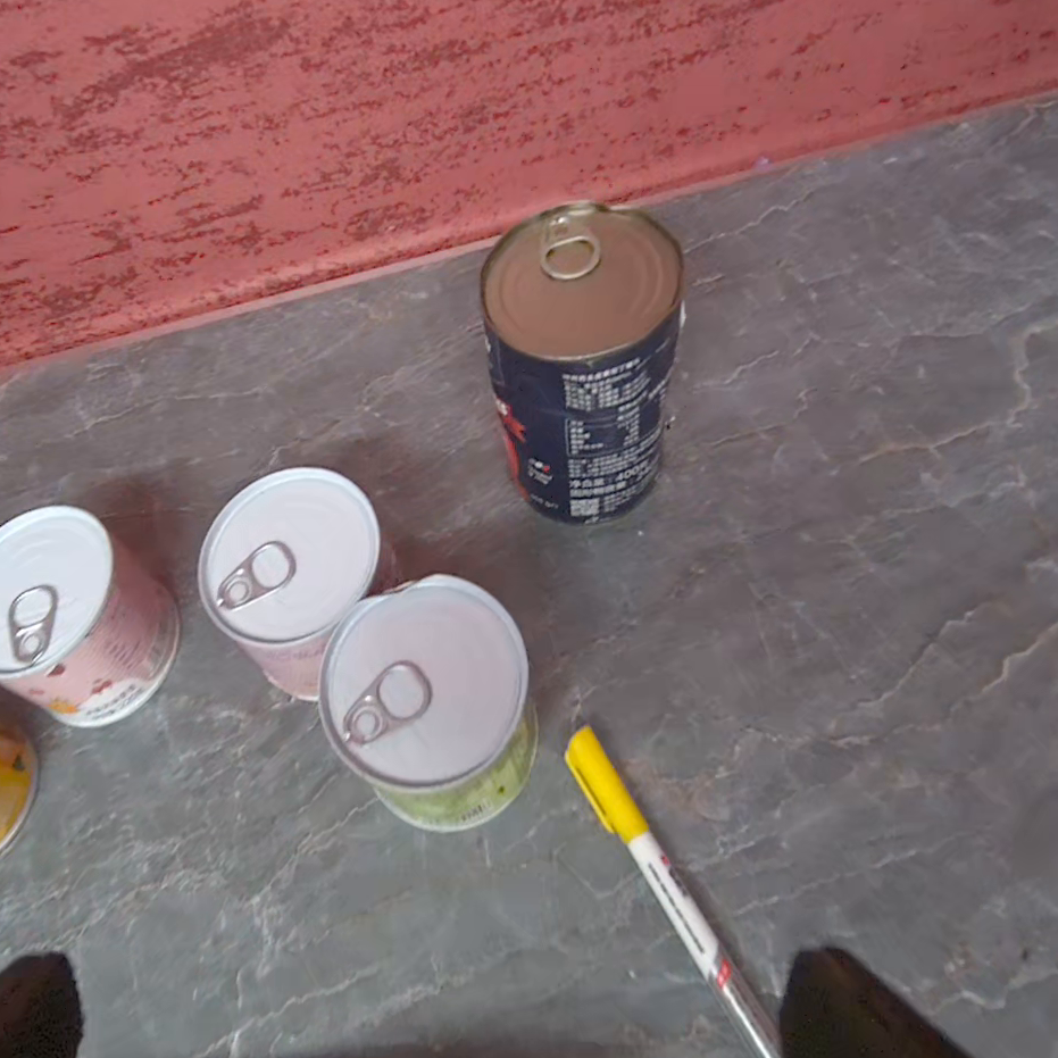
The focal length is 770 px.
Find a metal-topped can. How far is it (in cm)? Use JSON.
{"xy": [585, 272], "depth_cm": 28.2}
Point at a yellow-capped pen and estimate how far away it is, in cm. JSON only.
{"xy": [601, 783], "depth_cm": 29.1}
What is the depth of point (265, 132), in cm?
41.7
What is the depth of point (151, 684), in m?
0.36
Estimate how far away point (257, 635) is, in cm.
29.5
